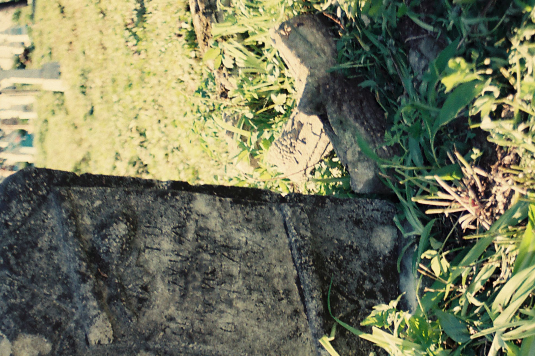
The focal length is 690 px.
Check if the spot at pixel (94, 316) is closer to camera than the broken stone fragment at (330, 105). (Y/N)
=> Y
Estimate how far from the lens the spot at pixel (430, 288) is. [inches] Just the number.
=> 39.4
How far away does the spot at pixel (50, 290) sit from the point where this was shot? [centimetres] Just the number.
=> 87.8
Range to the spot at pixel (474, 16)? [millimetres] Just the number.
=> 930
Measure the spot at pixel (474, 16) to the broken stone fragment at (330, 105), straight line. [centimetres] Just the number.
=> 32.1
